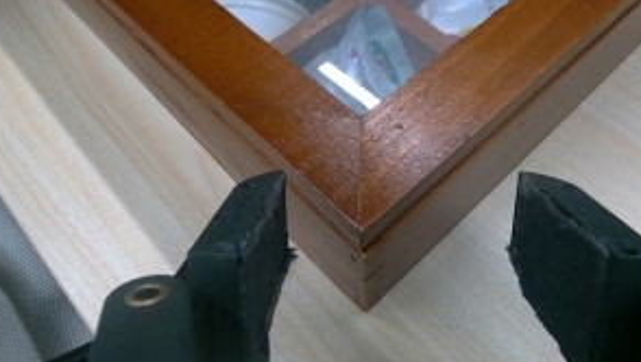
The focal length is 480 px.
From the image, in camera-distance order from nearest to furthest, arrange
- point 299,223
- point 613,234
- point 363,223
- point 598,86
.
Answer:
point 613,234, point 363,223, point 299,223, point 598,86

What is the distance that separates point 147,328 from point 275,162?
0.06m

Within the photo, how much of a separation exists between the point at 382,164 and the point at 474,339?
7.2cm

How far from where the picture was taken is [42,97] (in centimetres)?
21.2

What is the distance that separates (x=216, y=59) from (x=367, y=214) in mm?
60

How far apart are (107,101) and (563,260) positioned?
19.0cm

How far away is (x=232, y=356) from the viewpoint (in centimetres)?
7.3

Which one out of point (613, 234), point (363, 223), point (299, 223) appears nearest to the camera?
point (613, 234)

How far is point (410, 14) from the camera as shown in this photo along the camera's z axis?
15.0cm

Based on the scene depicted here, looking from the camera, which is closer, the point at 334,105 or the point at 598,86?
the point at 334,105

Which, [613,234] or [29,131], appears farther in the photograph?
[29,131]

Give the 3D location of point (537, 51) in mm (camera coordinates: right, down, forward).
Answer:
(58, -35, 121)

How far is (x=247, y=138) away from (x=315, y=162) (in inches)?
0.95

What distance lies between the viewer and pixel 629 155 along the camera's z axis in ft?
0.57

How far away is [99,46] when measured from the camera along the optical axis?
22.5 cm

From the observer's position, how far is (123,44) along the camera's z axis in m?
0.18

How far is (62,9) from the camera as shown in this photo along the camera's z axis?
0.24m

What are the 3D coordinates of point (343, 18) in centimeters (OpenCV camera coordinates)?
(0.8, -5.2, 15.0)

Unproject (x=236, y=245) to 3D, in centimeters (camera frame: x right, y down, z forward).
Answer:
(-1.2, 0.9, 7.1)

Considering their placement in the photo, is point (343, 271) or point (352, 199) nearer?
point (352, 199)

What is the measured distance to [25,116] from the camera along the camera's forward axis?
207 mm

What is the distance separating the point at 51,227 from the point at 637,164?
219 mm

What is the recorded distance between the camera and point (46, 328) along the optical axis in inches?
9.49
